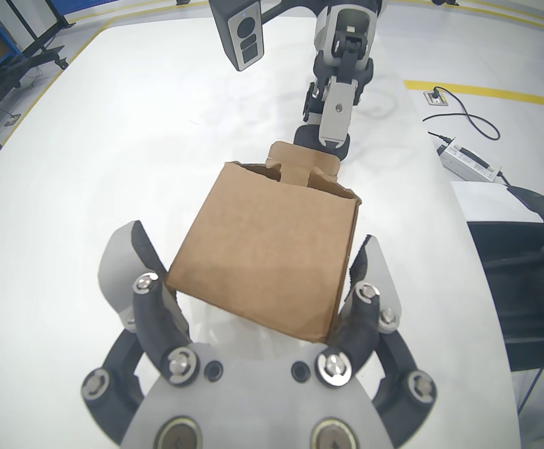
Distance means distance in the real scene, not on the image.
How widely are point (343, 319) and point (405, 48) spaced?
220.5 centimetres

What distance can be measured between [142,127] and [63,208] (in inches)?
5.40

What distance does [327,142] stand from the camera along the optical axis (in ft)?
0.535

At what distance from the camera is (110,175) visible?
9.02 inches

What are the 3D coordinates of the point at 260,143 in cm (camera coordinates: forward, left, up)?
(24.3, -0.1, 10.1)

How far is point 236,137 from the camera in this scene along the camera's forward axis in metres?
0.249

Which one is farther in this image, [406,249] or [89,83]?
[89,83]

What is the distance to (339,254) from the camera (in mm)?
100

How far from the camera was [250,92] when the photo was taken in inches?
11.30

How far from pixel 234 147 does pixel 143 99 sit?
17.6cm

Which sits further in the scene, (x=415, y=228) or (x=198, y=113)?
(x=198, y=113)

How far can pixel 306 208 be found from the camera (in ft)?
0.365

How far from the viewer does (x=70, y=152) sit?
249 mm

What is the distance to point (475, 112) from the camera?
1089 millimetres

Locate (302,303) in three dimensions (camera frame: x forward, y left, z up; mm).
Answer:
(88, -19, -33)

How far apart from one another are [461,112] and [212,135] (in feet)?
5.251

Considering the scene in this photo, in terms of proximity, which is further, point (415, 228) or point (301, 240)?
point (415, 228)
